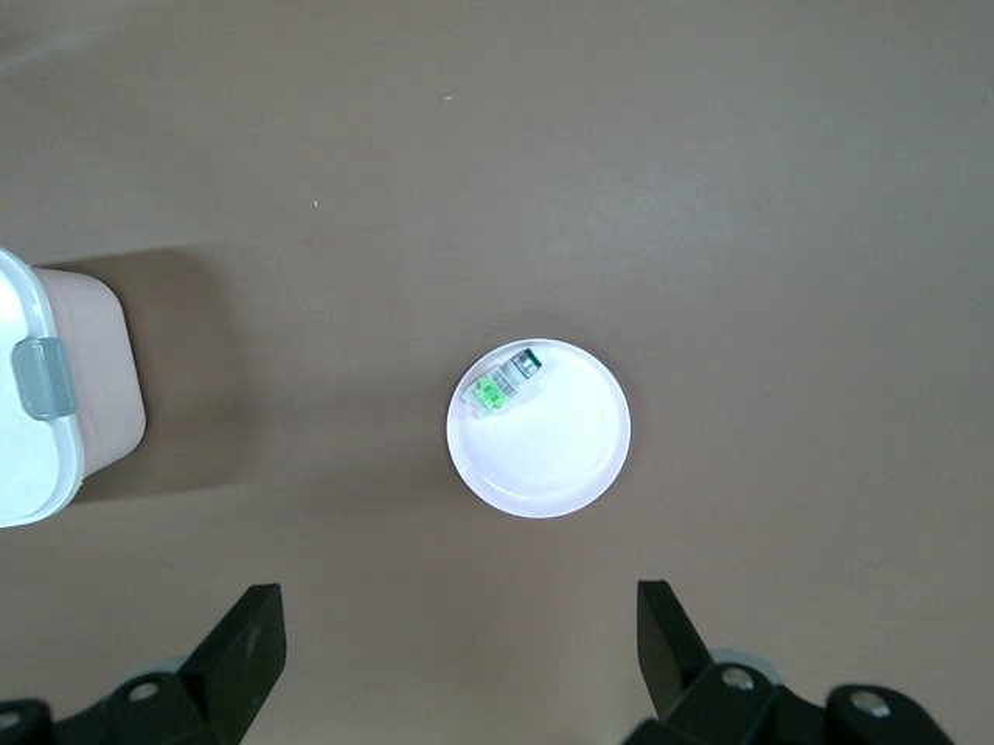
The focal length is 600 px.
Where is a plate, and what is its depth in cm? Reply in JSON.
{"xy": [539, 458], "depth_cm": 62.4}
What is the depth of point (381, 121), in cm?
58.8
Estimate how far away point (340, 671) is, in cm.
67.6
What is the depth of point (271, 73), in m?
0.59
